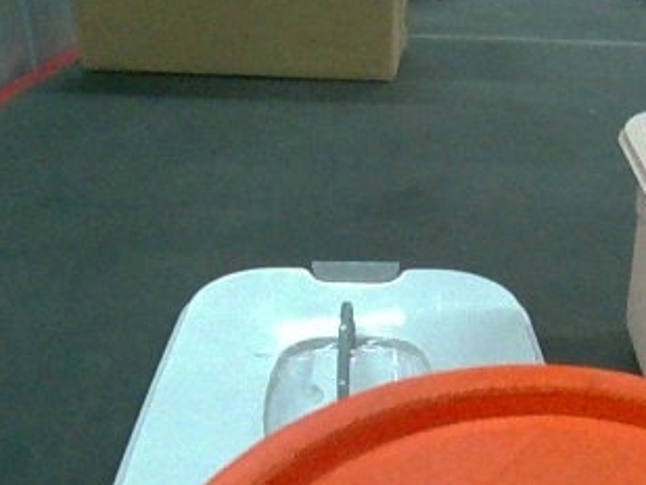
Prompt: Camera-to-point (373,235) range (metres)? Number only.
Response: 0.738

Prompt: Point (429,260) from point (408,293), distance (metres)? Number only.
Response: 0.101

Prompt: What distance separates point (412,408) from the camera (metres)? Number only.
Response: 0.094

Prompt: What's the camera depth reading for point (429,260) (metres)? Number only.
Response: 0.687

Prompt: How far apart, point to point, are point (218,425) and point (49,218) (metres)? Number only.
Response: 0.395

